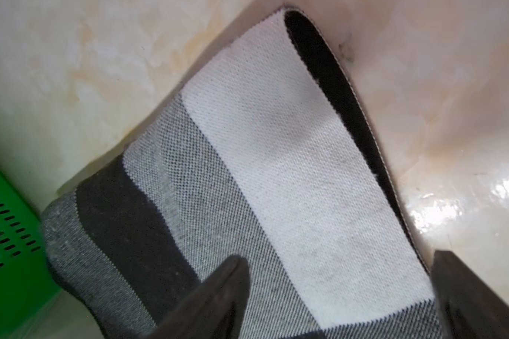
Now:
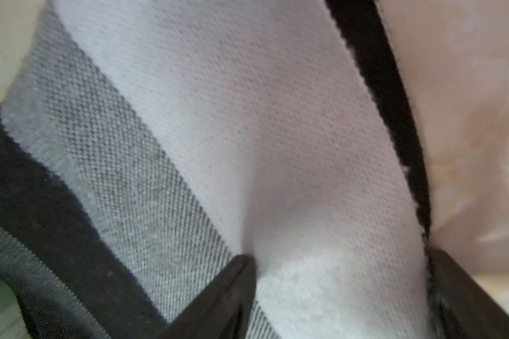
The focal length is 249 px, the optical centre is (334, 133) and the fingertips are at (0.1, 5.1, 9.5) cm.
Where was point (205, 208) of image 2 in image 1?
[255, 212]
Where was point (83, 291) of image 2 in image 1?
[149, 294]
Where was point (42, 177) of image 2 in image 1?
[141, 202]
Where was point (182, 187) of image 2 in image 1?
[241, 199]
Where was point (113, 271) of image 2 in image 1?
[179, 271]
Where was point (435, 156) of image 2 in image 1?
[393, 170]
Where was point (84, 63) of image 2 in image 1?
[193, 129]
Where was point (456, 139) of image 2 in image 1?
[404, 159]
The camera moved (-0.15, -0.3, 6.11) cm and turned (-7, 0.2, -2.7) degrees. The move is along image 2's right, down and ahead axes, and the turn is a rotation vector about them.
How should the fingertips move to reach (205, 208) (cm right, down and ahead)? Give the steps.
Match in image 1: (255, 212)
Lens distortion: small
Without the rotation = (255, 212) rotated by (7, -0.2, 2.7) degrees = (254, 176)
Parallax in x = 254 − 205 = 49 px
Pixels from centre = 254 − 334 = -80 px
Depth = (focal length × move right − pixels from centre × move ahead) / parallax = (249 × (-0.15) − (-80) × 6.11) / 49 = (-37.35 − (-488.8)) / 49 = 451.45 / 49 = 9.2 cm
Right of the camera ≈ -4.8 cm
Down from the camera ≈ 2.6 cm
From the fingertips = (right, down, depth) − fingertips = (-4.8, 2.6, 9.2) − (0.1, 5.1, 9.5) = (-4.9, -2.5, -0.3) cm
Between the fingers? no
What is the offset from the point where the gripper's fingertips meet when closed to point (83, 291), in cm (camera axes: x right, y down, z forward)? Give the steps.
Match in image 1: (149, 294)
Lens distortion: small
Without the rotation = (149, 294) rotated by (7, -0.2, 2.7) degrees = (153, 246)
Parallax in x = 153 − 83 = 70 px
Pixels from centre = 153 − 334 = -181 px
Depth = (focal length × move right − pixels from centre × move ahead) / parallax = (249 × (-0.15) − (-181) × 6.11) / 70 = (-37.35 − (-1105.91)) / 70 = 1068.56 / 70 = 15.3 cm
Right of the camera ≈ -15.5 cm
Down from the camera ≈ 9.1 cm
From the fingertips = (right, down, depth) − fingertips = (-15.5, 9.1, 15.3) − (0.1, 5.1, 9.5) = (-15.6, 4.0, 5.8) cm
Between the fingers? no
